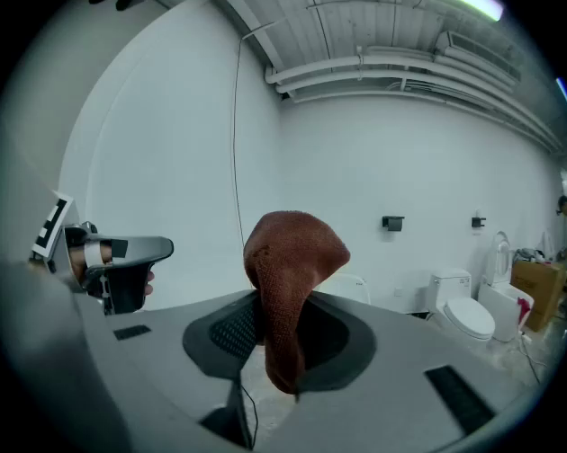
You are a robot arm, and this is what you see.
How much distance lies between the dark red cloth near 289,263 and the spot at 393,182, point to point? Looks like 1.475 meters.
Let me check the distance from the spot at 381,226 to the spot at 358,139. About 0.904 meters, straight-line.
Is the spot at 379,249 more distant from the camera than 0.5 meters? yes
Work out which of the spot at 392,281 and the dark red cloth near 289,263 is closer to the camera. The dark red cloth near 289,263, it seems.
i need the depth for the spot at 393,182 It's about 1.038 meters away.
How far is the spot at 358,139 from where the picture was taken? The camera is 1.135 meters from the spot at 358,139.
